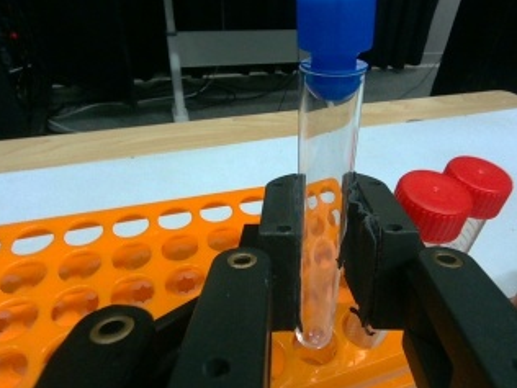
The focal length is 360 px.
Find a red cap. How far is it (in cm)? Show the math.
Position in the image: (436, 198)
Endpoints: (417, 171), (457, 234)
Apparent span = √((457 - 417)² + (234 - 171)²) = 75 px
Physical span ≈ 2.1 cm
Depth = focal length · physical span / apparent span = 360 · 2.1 / 75 = 10.1 cm
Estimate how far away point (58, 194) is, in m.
0.271
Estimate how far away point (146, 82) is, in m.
1.979
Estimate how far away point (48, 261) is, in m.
0.163
